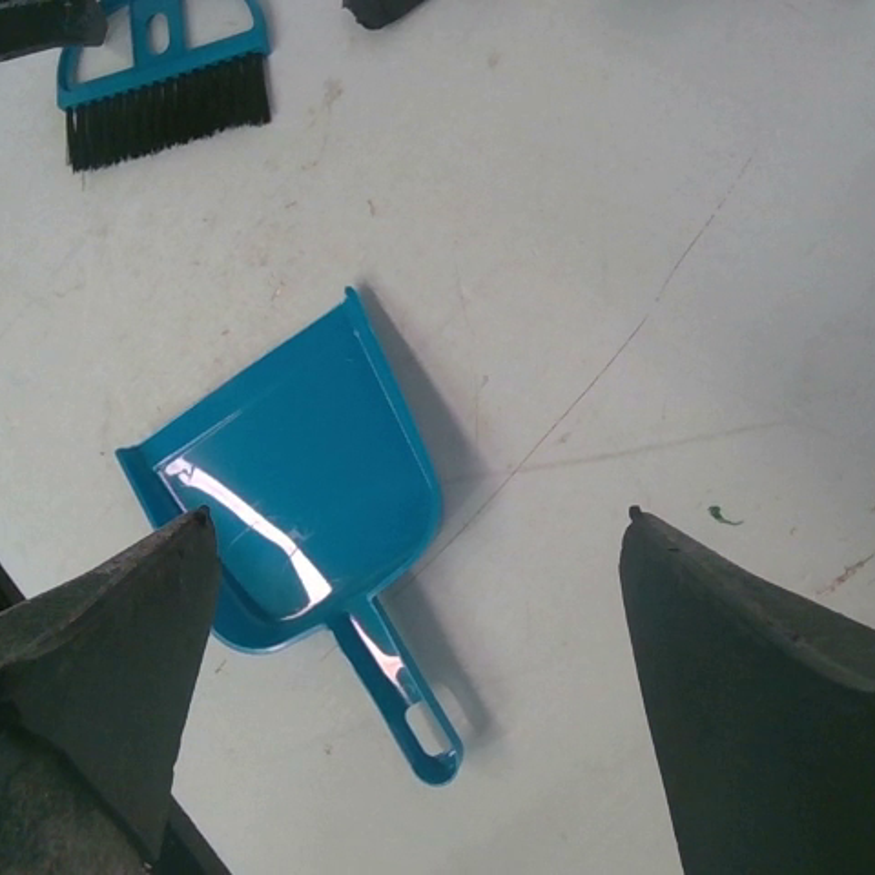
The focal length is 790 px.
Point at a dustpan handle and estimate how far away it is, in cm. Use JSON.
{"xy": [369, 638], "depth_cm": 31.3}
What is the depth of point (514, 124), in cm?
31.7
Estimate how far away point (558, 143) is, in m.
0.312
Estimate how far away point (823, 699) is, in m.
0.075
